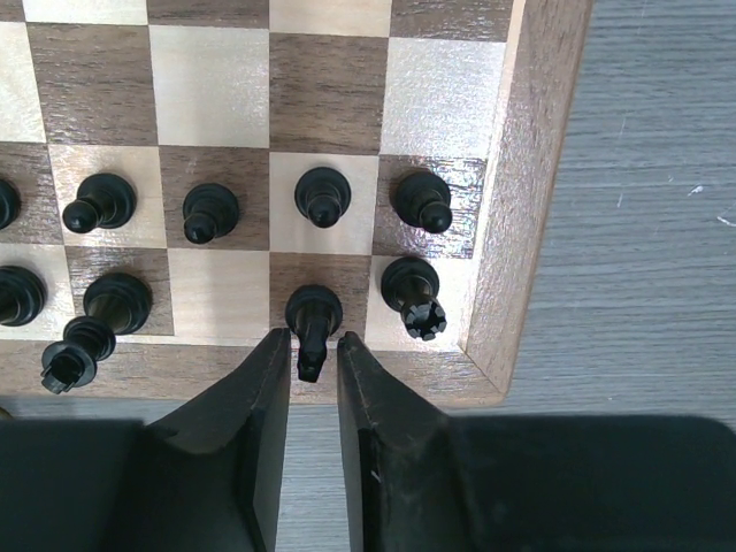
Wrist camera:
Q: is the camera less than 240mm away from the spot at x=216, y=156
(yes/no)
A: Yes
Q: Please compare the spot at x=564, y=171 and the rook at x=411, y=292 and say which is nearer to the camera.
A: The rook at x=411, y=292 is nearer the lens.
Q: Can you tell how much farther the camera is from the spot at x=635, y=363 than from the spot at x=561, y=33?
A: 73mm more distance.
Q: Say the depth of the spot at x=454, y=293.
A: About 158mm from the camera.
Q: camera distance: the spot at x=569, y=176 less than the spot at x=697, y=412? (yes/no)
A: Yes
